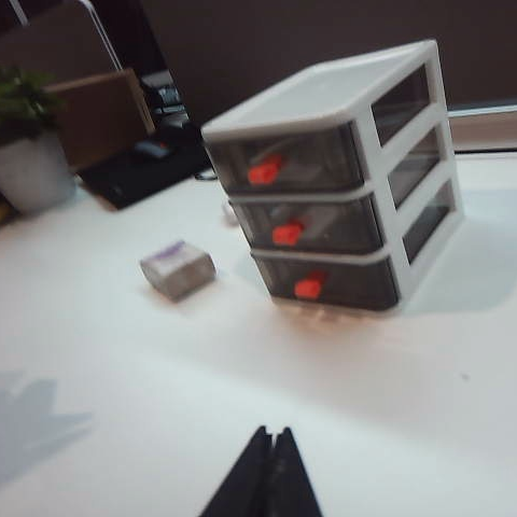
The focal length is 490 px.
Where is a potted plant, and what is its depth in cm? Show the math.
Location: (21, 151)
Opposite edges: (4, 67), (30, 211)
Apparent span = sqrt((30 - 4)^2 + (211 - 67)^2) = 146 px
Actual span ≈ 26.6 cm
Distance = focal length * actual span / apparent span = 490 * 26.6 / 146 = 89.3 cm
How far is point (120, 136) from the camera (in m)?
1.133
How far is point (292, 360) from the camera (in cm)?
36.3
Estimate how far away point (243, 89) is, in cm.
93.6
